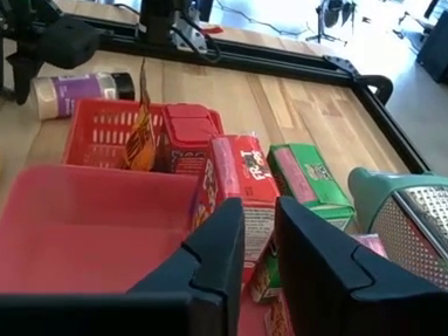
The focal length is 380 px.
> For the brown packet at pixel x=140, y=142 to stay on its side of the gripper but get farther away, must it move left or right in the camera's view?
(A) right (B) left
B
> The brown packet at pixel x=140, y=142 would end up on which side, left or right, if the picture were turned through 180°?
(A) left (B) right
B
